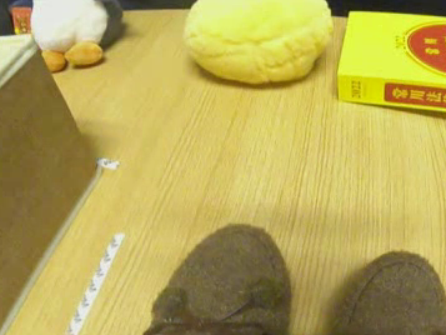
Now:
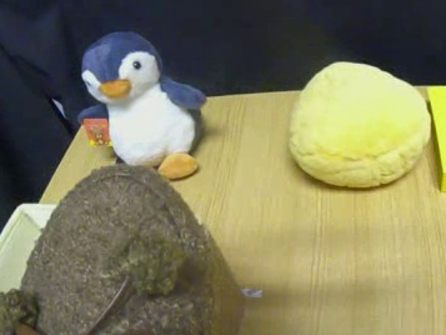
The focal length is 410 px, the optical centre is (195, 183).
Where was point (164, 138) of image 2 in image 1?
[73, 25]
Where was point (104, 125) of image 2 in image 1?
[27, 14]
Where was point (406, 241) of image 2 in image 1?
[283, 138]
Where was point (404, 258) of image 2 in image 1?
[275, 152]
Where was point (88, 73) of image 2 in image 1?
out of view
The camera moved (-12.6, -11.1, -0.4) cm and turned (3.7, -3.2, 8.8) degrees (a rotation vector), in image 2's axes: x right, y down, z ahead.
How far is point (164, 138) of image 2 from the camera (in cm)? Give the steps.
In image 1: (73, 25)
Lens distortion: too large to triangulate
Depth: about 52.7 cm
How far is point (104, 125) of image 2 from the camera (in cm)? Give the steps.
In image 1: (27, 14)
Lens distortion: too large to triangulate
Depth: about 55.2 cm
